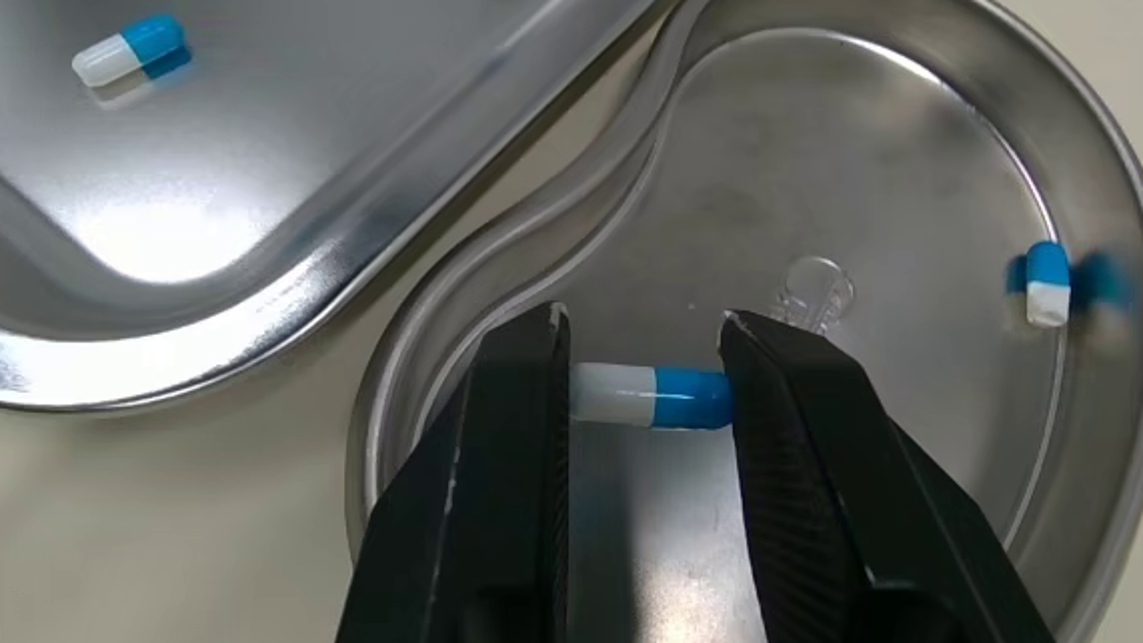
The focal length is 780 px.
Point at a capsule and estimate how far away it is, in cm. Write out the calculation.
Pixel: (151, 39)
Edges: (79, 75), (179, 24)
Apparent size = sqrt((179 - 79)**2 + (75 - 24)**2) = 112 px
Real size ~ 2.1 cm
Distance from the camera = focal length * real size / apparent size = 780 * 2.1 / 112 = 14.6 cm
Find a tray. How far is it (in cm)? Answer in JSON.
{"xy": [151, 231], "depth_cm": 14.4}
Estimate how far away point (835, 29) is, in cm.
18.6
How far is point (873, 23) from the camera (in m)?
0.186
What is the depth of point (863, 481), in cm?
6.5
